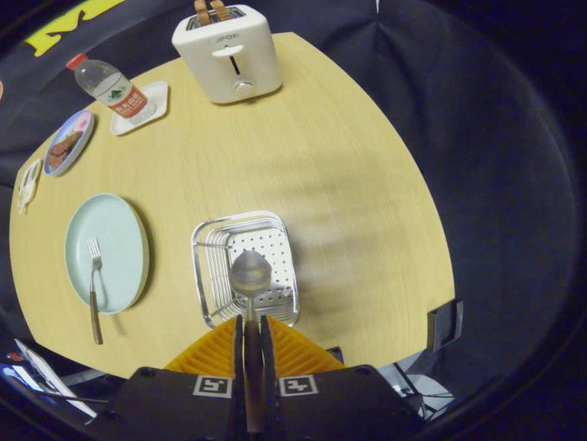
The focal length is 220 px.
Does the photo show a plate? Yes.
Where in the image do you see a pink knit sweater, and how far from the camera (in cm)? There isn't a pink knit sweater in this view.
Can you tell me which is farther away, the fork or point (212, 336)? The fork is further away.
